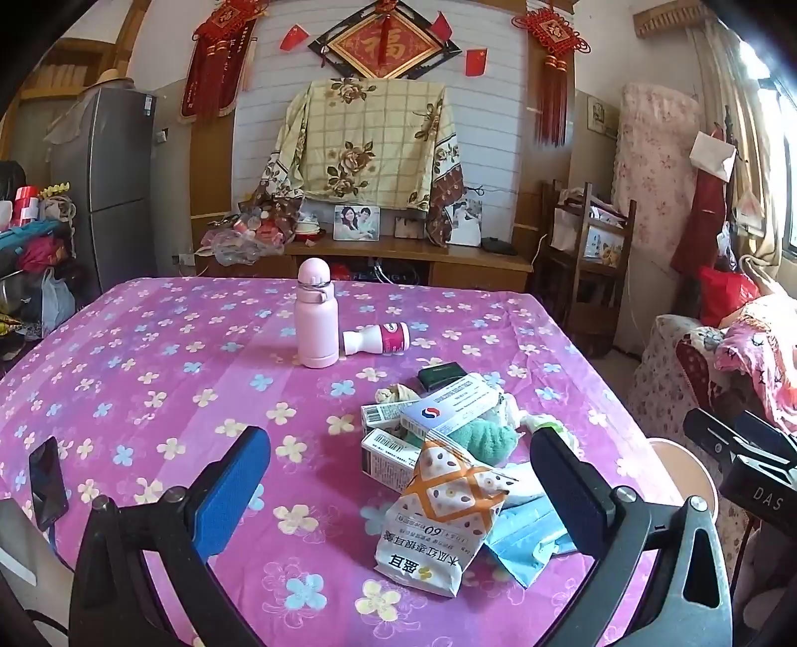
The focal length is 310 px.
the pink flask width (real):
0.065 m
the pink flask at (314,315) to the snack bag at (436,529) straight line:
0.328 m
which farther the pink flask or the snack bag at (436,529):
the pink flask
